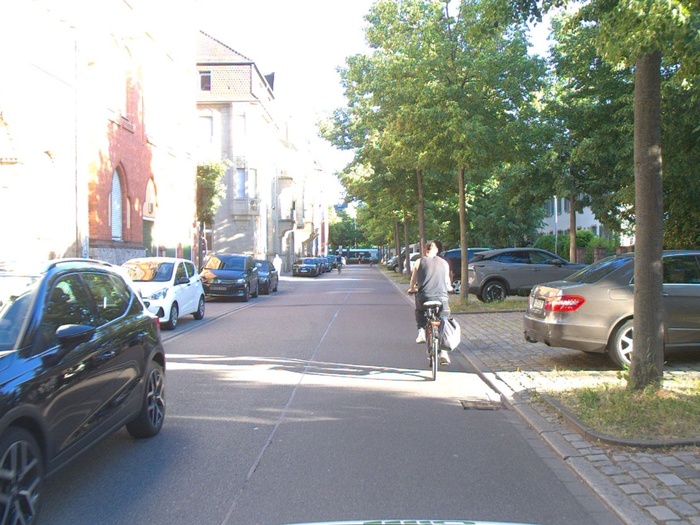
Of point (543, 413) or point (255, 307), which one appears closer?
point (543, 413)

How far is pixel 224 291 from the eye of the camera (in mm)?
24748

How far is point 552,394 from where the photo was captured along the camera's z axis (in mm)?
7414

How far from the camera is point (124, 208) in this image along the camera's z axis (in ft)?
76.0

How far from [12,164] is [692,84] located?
1364 centimetres

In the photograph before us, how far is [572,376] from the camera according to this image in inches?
324

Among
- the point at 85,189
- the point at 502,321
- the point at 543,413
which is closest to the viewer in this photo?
the point at 543,413

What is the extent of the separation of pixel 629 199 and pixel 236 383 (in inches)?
603

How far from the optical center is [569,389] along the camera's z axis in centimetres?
744

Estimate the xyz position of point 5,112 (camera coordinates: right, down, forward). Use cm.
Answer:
(-720, -300, 1513)

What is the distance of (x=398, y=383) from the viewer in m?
8.55

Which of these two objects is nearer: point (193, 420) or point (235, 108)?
point (193, 420)

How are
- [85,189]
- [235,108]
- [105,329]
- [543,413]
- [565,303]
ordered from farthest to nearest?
[235,108] > [85,189] > [565,303] > [543,413] > [105,329]

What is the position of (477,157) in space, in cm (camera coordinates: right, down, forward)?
(303, -236, 1659)

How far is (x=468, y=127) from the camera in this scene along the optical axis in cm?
1627

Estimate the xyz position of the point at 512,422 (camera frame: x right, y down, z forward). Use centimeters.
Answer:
(152, 144, 659)

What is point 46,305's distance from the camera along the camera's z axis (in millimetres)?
5446

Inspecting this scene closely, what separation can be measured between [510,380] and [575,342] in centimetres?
108

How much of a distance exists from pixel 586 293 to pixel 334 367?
350 centimetres

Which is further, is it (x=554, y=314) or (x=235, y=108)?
(x=235, y=108)

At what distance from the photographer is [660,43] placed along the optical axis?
5.03 meters

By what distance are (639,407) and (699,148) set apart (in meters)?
14.4

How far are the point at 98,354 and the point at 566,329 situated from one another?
20.0 feet
